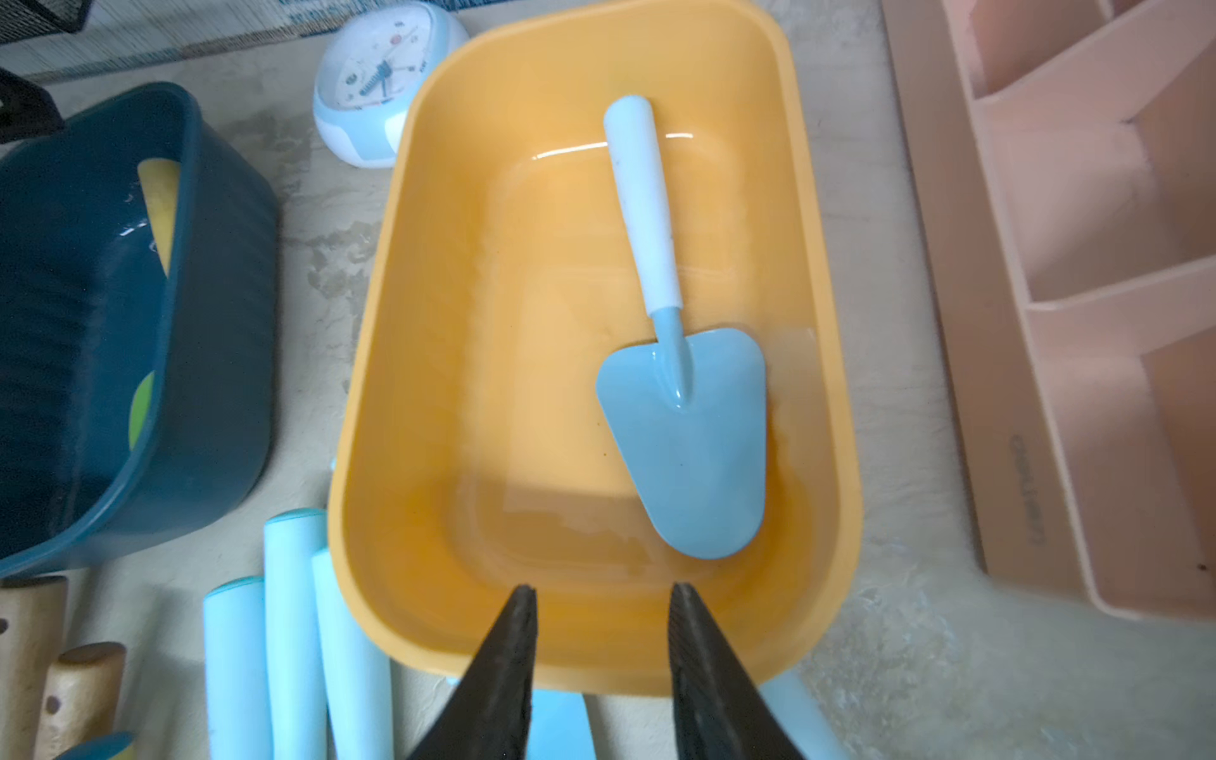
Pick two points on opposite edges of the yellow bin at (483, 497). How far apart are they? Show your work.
Physical size ≈ 16.6 cm
Edge pixels: (351, 387), (836, 321)
Size in the image = √((836 - 351)² + (387 - 321)²) = 489 px
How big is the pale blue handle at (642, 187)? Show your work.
Physical size ≈ 10.6 cm
Edge pixels: (624, 97), (666, 308)
Size in the image = √((666 - 624)² + (308 - 97)²) = 215 px
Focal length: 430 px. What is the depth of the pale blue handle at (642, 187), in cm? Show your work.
Depth = focal length × physical size / size in the image = 430 × 10.6 / 215 = 21.2 cm
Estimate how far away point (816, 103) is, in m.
0.233
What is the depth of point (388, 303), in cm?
17.0
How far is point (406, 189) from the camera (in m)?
0.181
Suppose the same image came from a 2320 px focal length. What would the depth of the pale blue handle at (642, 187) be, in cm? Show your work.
Depth = focal length × physical size / size in the image = 2320 × 10.6 / 215 = 114.4 cm
